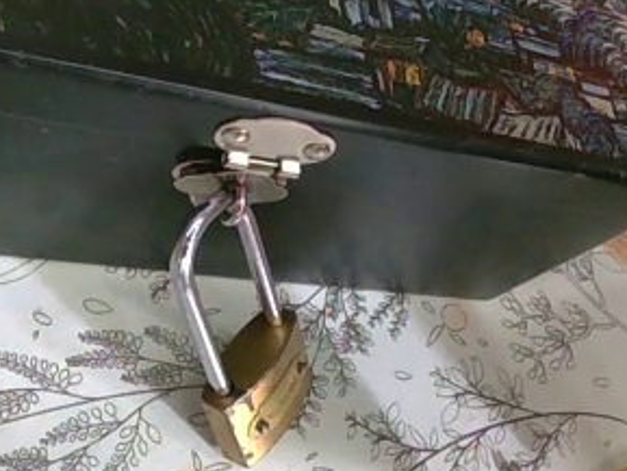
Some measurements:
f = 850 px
(1) Hey, which is nearer the camera, point [582, 74] or point [543, 252]?
Solution: Looks like point [582, 74].
(2) Could you figure out which of point [562, 113] and point [285, 450] is farther away?
Solution: The farther one is point [285, 450].
(3) Determine whether point [285, 255] is positioned farther from the camera than point [352, 205]. Return a boolean.
Solution: True
(4) Depth reading at the padlock located at [250, 389]?
Solution: Close to 0.187 m.
